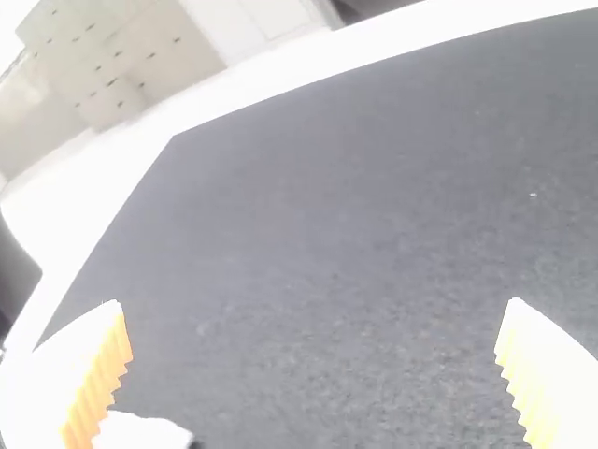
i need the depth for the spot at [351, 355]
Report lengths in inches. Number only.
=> 15.6
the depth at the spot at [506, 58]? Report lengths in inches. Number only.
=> 22.8
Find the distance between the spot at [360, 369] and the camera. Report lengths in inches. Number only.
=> 15.1
